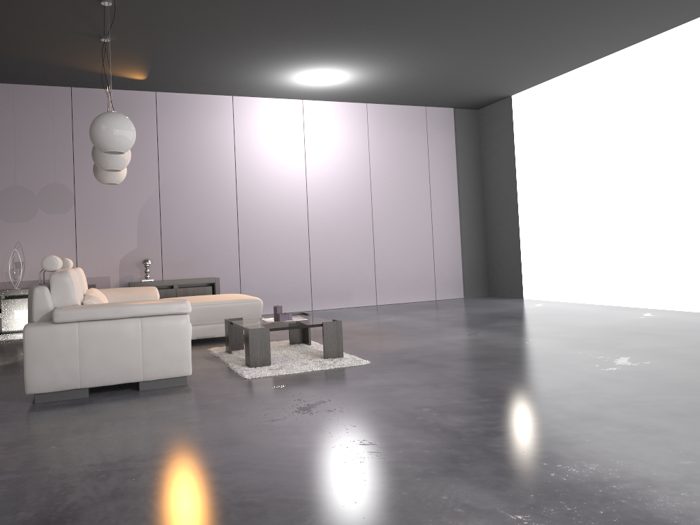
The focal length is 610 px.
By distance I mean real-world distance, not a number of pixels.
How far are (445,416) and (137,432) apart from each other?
1418mm

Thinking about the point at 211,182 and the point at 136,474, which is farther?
the point at 211,182

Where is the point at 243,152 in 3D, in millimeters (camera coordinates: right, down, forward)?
(-1460, -1089, 8263)

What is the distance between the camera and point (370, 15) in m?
5.68

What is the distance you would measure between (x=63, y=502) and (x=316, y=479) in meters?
0.84

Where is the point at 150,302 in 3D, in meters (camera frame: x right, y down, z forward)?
(-1.23, 0.43, 3.73)

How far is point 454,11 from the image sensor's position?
224 inches

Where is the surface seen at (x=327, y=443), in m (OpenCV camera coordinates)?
(-0.09, 0.86, 2.49)

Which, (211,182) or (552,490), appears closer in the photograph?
(552,490)

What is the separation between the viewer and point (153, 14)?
17.8 feet

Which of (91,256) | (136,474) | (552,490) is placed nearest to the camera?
(552,490)

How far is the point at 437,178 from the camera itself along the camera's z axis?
9389 mm

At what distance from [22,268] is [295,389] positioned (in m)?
5.13

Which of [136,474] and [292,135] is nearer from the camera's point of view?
[136,474]

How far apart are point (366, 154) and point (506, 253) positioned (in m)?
2.61

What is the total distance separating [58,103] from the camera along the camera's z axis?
24.4 ft

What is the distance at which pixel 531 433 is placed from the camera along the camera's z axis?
8.14 feet

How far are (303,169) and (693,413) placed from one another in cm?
652

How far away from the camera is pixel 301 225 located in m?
8.52

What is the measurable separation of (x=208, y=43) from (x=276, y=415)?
4.46m

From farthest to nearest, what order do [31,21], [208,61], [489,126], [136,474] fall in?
[489,126], [208,61], [31,21], [136,474]

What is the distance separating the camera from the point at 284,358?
452cm

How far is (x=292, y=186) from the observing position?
27.9 feet
